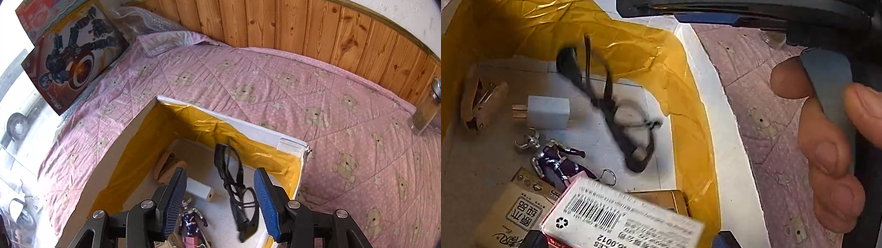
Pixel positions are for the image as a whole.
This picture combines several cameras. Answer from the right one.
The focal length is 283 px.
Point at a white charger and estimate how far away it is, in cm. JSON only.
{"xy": [547, 112], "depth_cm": 26.0}
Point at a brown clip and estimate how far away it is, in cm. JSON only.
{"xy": [481, 106], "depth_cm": 24.5}
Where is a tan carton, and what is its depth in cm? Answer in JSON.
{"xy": [510, 216], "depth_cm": 20.3}
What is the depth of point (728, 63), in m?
0.477
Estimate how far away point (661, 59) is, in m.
0.311
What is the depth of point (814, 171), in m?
0.114
